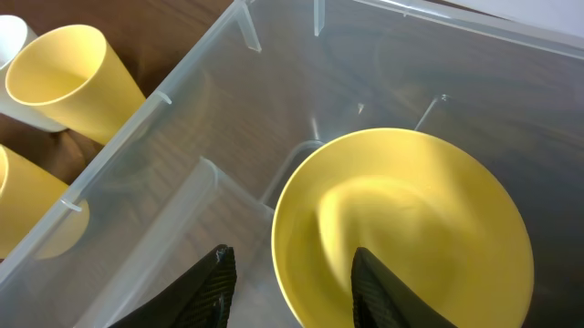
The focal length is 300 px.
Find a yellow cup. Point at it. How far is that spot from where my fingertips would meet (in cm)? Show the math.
Where the fingertips would meet: pixel (288, 271), depth ≈ 9.5 cm
Yellow cup: pixel (69, 78), depth ≈ 24.0 cm
Forward = object depth - fingertip depth = 24.0 - 9.5 = 14.5 cm
Right of the fingertips ≈ -17.9 cm
Down from the fingertips ≈ -10.4 cm
Total distance = sqrt(forward^2 + right^2 + down^2) = sqrt(14.5^2 + (-17.9)^2 + (-10.4)^2) = 25.3 cm
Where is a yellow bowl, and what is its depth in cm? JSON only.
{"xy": [390, 192], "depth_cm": 15.9}
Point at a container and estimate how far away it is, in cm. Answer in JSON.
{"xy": [307, 71], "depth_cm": 16.7}
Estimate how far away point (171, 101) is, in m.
0.12
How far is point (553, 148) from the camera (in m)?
0.13
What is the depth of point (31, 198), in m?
0.19
